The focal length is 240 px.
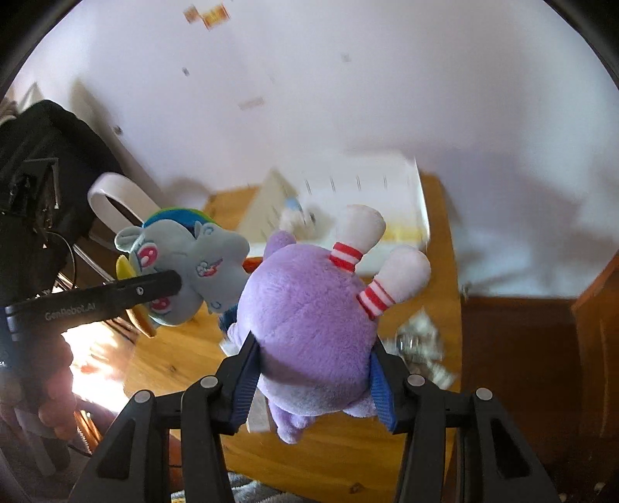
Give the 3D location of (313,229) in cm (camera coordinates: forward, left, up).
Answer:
(47.5, -0.4, 7.7)

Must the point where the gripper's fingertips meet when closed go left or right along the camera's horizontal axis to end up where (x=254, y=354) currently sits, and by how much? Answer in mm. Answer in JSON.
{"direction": "left", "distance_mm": 26}

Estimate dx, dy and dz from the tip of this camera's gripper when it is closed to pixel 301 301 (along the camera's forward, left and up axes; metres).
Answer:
(-0.028, 0.006, 0.022)

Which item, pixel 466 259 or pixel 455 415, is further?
pixel 466 259

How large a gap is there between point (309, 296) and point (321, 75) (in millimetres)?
491

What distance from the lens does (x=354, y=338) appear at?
0.327 ft

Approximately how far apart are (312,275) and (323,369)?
0.136 feet

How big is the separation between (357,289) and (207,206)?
2.089 feet

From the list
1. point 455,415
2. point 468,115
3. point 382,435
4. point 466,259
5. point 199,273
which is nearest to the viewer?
point 455,415

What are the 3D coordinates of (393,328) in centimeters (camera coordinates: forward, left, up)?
(33.7, -12.3, -9.1)

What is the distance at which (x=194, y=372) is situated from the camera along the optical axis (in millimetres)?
336

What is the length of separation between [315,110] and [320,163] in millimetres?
127

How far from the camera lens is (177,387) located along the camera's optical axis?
325 mm

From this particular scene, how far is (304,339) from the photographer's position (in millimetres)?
98

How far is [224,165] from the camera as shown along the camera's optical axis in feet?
1.846

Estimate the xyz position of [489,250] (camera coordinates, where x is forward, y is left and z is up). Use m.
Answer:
(0.673, -0.626, 0.059)

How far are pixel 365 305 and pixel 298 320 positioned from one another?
0.031 meters

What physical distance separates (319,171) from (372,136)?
15.8cm

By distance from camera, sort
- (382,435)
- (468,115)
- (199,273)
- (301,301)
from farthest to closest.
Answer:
(468,115) → (382,435) → (199,273) → (301,301)

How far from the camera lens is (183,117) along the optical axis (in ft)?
1.401

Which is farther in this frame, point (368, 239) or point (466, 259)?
point (466, 259)

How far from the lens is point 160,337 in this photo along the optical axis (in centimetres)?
39.0

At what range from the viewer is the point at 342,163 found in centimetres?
48.7

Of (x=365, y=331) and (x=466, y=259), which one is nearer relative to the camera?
(x=365, y=331)

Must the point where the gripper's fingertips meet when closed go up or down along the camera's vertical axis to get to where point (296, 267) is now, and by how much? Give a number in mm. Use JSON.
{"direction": "up", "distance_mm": 37}

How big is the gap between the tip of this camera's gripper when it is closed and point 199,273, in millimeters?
114

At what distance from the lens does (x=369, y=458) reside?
9.43 inches
